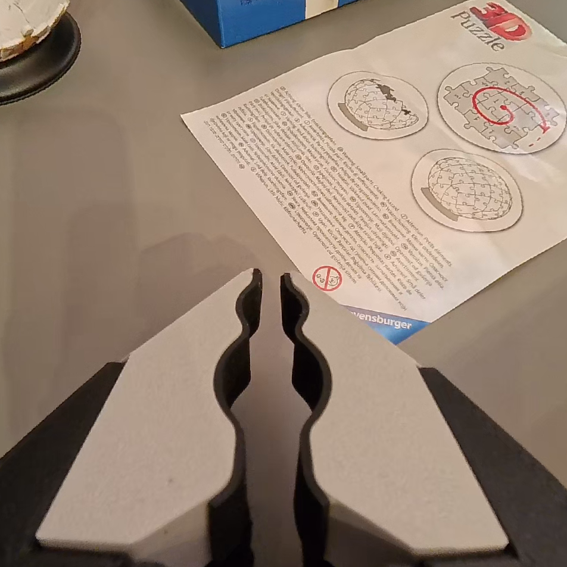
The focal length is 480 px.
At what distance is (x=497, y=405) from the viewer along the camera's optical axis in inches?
6.72

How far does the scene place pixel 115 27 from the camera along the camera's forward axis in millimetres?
273

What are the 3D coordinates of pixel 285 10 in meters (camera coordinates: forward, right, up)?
(0.267, 0.001, 0.142)

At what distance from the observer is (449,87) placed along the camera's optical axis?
0.852 feet

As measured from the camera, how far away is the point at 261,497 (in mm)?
150

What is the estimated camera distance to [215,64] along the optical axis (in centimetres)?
26.1

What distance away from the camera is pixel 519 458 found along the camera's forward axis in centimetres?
7.5

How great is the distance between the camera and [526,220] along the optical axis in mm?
216

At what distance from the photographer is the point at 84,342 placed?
0.176m

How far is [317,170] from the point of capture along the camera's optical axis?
0.226 meters
